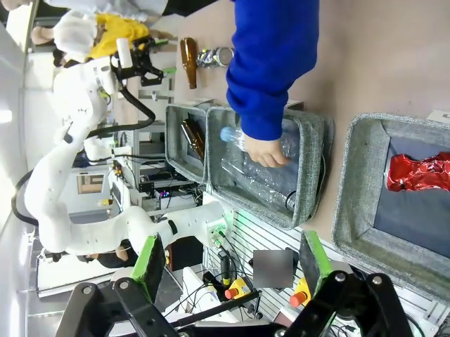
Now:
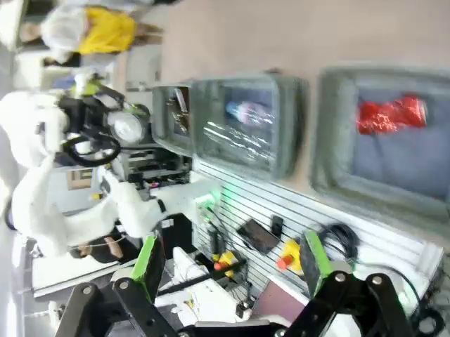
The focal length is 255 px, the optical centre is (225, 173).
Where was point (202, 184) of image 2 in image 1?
[214, 208]
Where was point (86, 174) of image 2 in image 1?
[96, 179]
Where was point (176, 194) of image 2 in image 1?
[187, 216]
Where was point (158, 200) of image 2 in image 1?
[169, 221]
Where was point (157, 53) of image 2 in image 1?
[171, 60]
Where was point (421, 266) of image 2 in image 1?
[432, 312]
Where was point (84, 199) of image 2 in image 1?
[93, 204]
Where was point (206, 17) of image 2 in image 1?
[224, 35]
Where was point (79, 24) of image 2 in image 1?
[91, 29]
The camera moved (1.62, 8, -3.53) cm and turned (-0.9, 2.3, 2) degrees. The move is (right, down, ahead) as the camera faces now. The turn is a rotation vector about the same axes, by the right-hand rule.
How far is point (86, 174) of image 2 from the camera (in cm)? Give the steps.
Match in image 1: (96, 179)
Lens distortion: too large to triangulate
Depth by eye ≈ 298.3 cm
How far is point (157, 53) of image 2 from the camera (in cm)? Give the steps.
Match in image 1: (171, 60)
Lens distortion: too large to triangulate
Depth by eye ≈ 228.2 cm
